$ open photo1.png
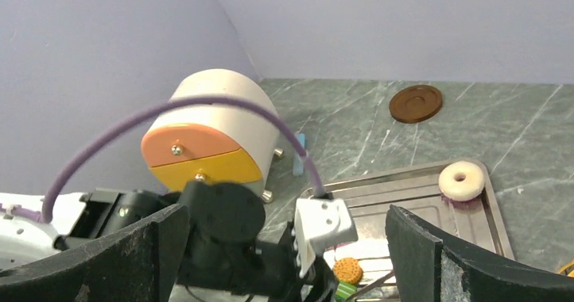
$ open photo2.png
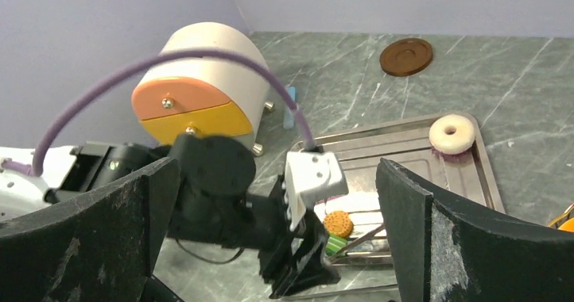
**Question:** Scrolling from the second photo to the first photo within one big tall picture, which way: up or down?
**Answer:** up

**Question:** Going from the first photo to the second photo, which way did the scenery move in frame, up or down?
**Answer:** up

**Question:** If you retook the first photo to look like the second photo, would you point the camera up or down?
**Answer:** down

